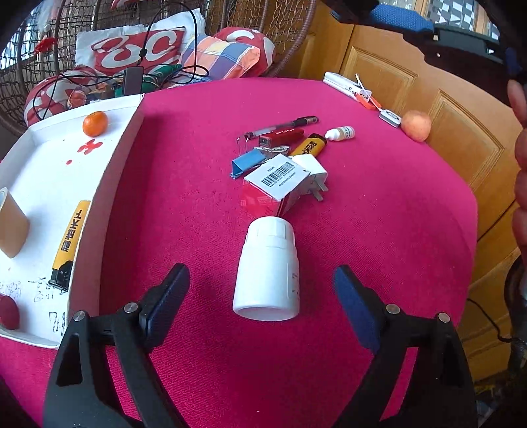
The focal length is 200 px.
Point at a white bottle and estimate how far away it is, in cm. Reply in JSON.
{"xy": [267, 268], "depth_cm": 10.3}
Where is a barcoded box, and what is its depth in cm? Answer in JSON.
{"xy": [278, 183], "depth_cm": 14.6}
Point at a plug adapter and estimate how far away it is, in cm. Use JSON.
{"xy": [313, 173], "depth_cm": 17.0}
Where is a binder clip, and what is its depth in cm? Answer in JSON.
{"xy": [245, 164], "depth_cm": 17.6}
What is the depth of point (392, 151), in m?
0.300
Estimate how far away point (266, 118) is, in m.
0.278
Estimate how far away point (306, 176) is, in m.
0.157
